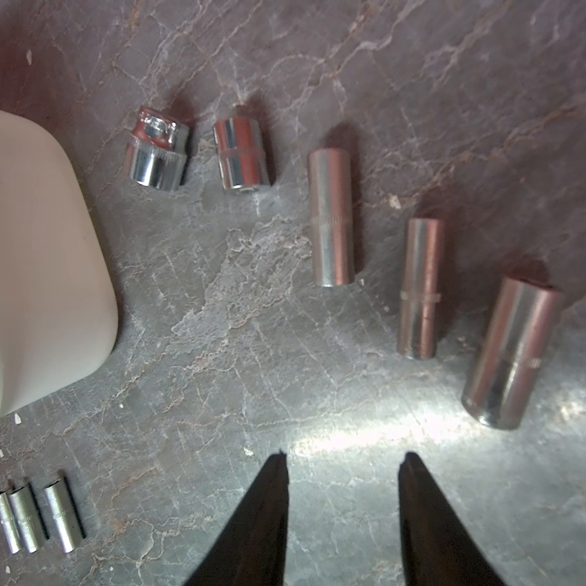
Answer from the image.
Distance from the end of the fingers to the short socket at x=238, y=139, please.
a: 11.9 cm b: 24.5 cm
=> a
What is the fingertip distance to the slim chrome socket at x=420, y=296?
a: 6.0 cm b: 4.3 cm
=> a
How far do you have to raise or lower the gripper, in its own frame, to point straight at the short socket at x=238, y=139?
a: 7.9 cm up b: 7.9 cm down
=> a
